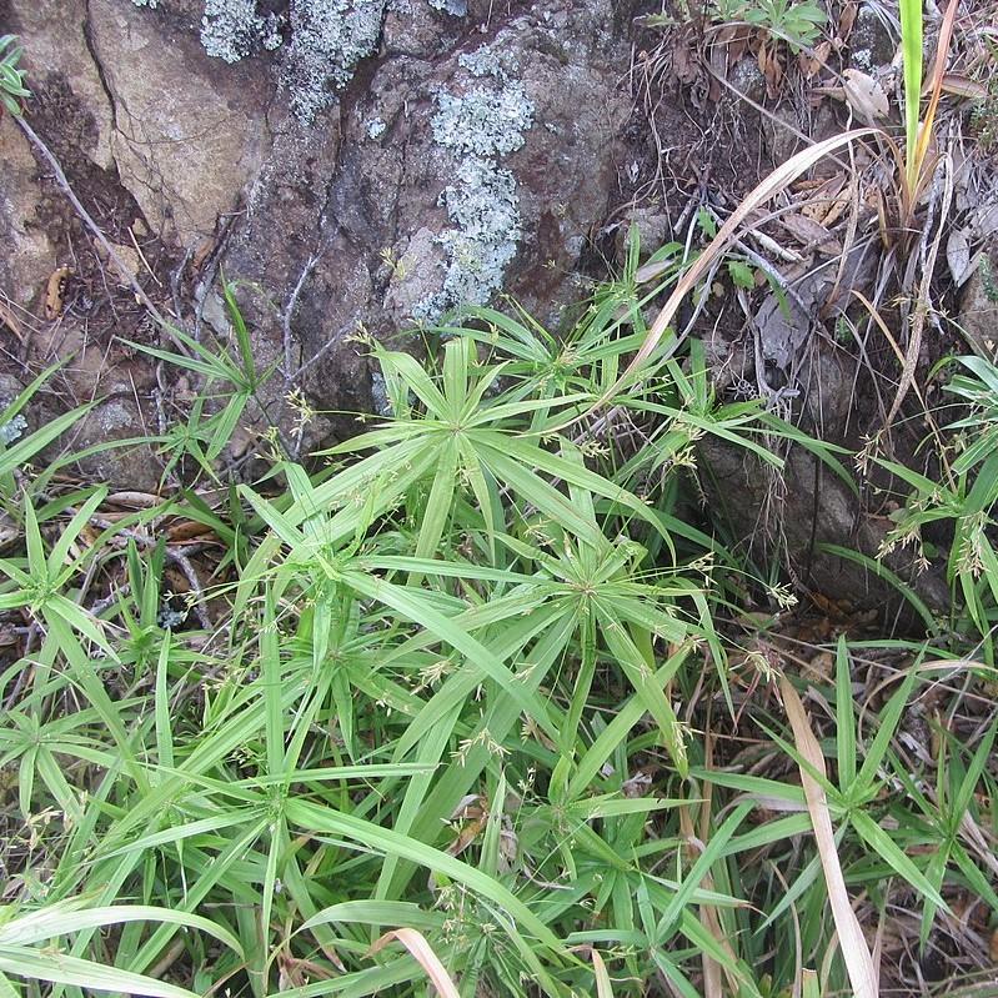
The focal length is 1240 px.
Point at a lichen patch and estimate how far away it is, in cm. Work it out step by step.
Location: (480, 181)
Edges: (467, 304), (492, 51)
Span in the image = sqrt((492 - 467)**2 + (304 - 51)**2) = 254 px
Physical span ~ 20.0 cm
Distance = focal length * physical span / span in the image = 1240 * 20.0 / 254 = 97.6 cm
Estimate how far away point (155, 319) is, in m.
1.01
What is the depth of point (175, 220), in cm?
102.9
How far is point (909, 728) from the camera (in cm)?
91.7
